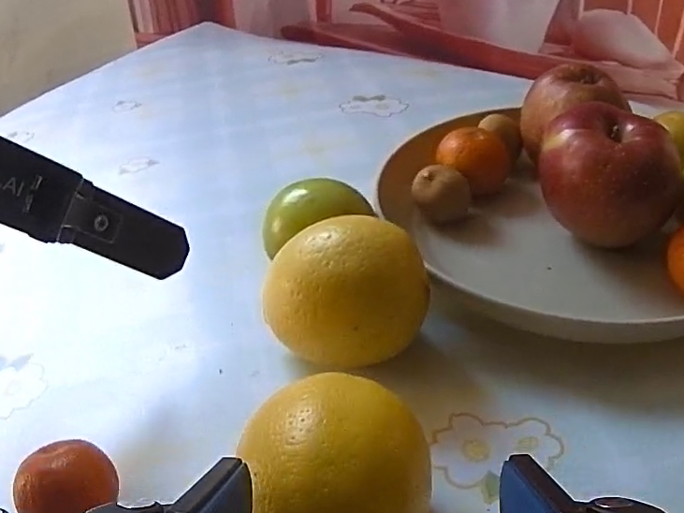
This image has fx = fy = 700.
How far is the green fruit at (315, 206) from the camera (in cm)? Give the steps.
True span ≈ 4.3 cm
Endpoints: (262, 229), (356, 190)
Apparent span = √((356 − 262)² + (229 − 190)²) = 102 px
Depth = focal length × true span ÷ apparent span = 700 × 4.3 ÷ 102 = 29.5 cm
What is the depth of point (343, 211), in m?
0.285
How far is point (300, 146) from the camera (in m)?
0.421
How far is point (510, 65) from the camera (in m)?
0.619
